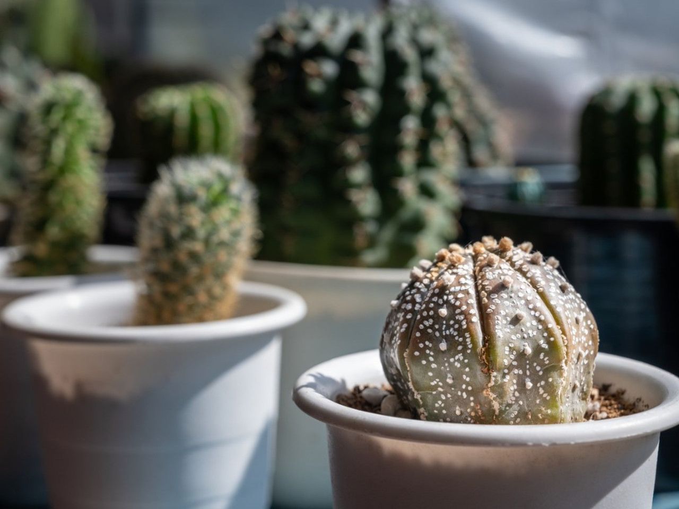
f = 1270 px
Q1. The cactus in background at pixel [363, 135]: how wide? Report lengths in mm. Format: JSON
A1. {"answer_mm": 104}

Q2. Give me the width of the small cactus seedling at pixel [490, 339], please. Report lengths in mm. Format: JSON
A2. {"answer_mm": 50}

Q3. Determine whether the small cactus seedling at pixel [490, 339] or the cactus in background at pixel [363, 135] is closer to the camera. Format: JSON
A3. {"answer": "small cactus seedling"}

